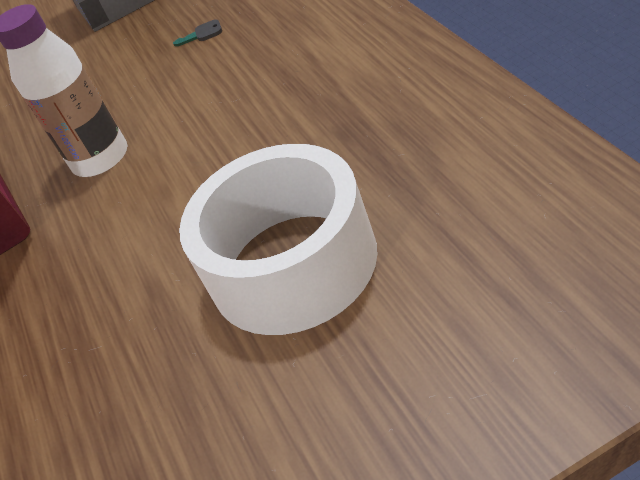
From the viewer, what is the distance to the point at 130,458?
16.29 inches

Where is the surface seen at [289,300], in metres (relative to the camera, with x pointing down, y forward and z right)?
(0.031, 0.421, -0.015)

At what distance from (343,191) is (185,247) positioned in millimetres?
88

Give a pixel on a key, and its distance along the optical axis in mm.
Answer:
[201, 33], 678 mm

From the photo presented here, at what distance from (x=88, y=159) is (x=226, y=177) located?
0.516 ft

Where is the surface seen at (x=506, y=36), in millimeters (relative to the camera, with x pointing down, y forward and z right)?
(-501, 2051, 459)

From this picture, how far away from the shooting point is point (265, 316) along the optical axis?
0.431m

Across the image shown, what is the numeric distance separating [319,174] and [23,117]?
1.068 feet

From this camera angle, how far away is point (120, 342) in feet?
1.543

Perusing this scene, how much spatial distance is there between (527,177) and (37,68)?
31.1 centimetres

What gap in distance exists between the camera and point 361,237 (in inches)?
17.11

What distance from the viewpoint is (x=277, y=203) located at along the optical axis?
0.491m

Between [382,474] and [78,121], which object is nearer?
[382,474]

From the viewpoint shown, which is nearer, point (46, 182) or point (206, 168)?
point (206, 168)

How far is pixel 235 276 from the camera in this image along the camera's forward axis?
1.349ft

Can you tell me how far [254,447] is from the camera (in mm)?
398

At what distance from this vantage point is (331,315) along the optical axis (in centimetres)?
43.8

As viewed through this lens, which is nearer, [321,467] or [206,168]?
[321,467]
